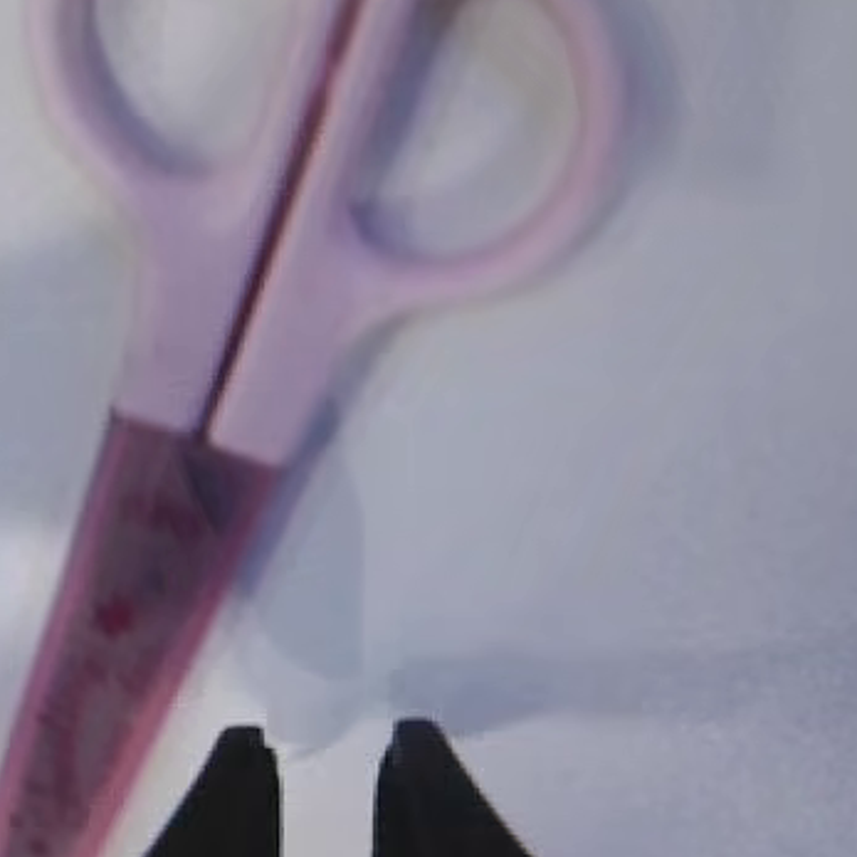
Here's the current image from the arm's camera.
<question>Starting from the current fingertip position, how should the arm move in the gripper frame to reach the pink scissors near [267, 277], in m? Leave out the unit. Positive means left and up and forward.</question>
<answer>[+0.005, +0.044, +0.017]</answer>
